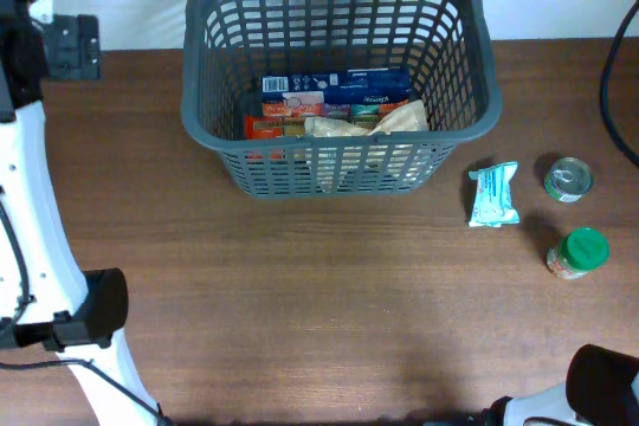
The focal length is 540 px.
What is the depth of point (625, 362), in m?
0.467
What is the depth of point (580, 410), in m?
0.475
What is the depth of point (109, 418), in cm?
62.5
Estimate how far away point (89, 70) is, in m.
0.582
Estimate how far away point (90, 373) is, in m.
0.574
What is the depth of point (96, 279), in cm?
52.6
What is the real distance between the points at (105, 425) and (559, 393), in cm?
50.9
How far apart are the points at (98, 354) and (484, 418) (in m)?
0.493
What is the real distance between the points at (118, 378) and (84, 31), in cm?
37.5
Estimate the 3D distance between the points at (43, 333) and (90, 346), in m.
0.047
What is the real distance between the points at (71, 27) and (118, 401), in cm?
40.6
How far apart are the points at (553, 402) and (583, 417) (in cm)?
11.7
